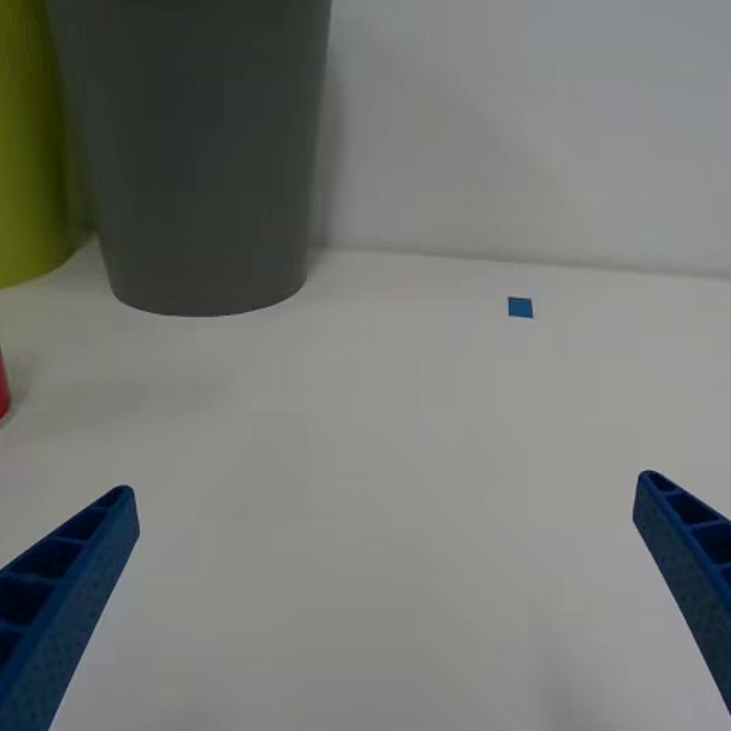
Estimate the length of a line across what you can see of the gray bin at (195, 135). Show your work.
Physical size ≈ 16.8 cm
Edge pixels: (78, 139), (312, 152)
Size in pixels = √((312 − 78)² + (152 − 139)²) = 234 px
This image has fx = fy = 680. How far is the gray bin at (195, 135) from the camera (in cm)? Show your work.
Depth = focal length × physical size ÷ size in pixels = 680 × 16.8 ÷ 234 = 48.8 cm
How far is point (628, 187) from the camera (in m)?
0.587
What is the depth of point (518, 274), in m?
0.605
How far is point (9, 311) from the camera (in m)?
0.526
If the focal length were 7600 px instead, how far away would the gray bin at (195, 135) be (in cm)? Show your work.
Depth = focal length × physical size ÷ size in pixels = 7600 × 16.8 ÷ 234 = 545.6 cm
